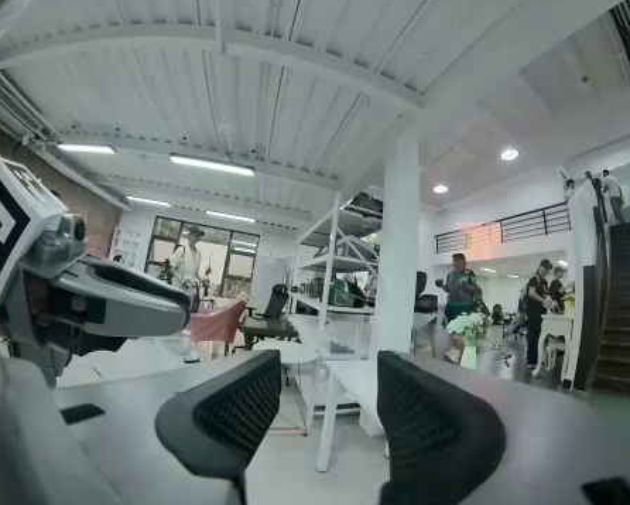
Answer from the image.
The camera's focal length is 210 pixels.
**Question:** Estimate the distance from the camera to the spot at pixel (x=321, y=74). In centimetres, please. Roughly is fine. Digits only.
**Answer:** 132

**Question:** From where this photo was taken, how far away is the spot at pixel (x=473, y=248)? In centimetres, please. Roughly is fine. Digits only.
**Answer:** 567

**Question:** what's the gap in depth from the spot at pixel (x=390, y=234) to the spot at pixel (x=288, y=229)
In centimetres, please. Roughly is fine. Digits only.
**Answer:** 417

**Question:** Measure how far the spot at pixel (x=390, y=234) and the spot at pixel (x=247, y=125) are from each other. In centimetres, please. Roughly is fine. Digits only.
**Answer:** 208

